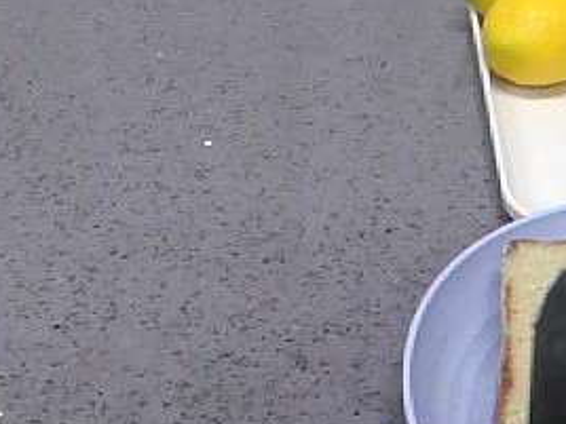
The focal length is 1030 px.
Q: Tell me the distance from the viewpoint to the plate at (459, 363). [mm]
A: 366 mm
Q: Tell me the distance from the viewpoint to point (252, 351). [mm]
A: 391 mm
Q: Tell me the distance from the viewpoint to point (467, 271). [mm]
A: 383 mm
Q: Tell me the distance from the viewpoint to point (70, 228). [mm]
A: 455 mm
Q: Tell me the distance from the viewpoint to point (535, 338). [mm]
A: 117 mm
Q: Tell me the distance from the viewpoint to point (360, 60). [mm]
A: 587 mm
